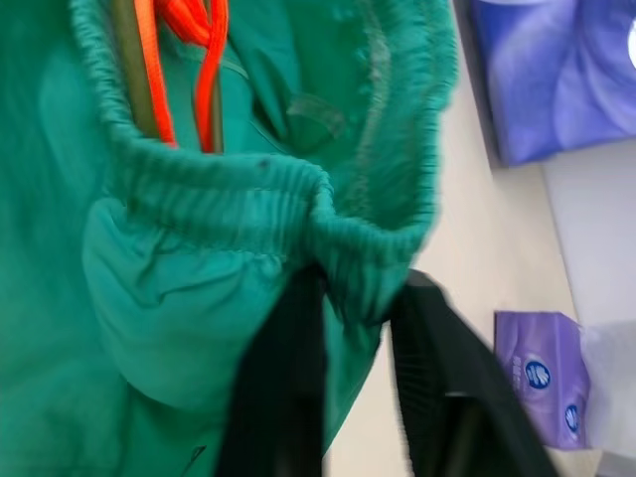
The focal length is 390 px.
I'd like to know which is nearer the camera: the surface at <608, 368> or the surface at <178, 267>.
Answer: the surface at <178, 267>
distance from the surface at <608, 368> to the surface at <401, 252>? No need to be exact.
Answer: 38 centimetres
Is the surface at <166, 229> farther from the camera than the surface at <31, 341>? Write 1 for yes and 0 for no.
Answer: 0
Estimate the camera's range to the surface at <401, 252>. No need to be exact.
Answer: 8 centimetres
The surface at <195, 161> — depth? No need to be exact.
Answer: 8 centimetres
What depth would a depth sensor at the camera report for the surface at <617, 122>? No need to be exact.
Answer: 37 centimetres
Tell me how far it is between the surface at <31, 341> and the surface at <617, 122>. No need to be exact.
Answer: 47 centimetres
